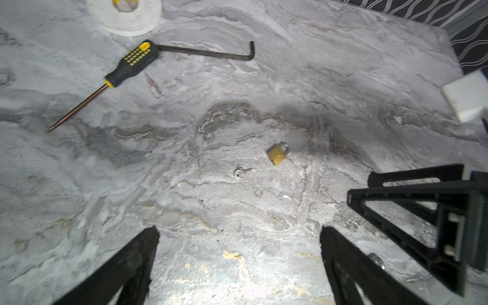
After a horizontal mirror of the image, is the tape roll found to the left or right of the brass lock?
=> right
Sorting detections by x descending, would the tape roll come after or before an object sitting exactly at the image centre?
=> after
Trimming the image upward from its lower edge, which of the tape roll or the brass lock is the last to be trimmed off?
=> the tape roll
